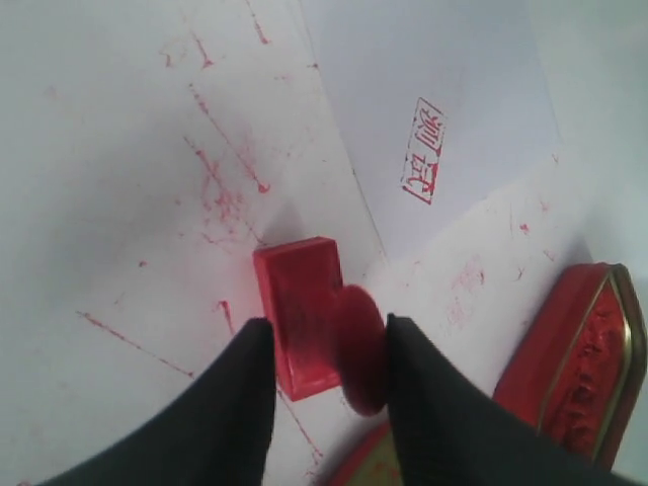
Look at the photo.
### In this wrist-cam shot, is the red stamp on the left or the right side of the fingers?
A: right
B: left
A

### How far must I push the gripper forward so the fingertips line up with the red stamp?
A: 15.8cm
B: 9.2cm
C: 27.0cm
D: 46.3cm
B

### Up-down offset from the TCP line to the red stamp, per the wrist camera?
Up by 1.7cm.

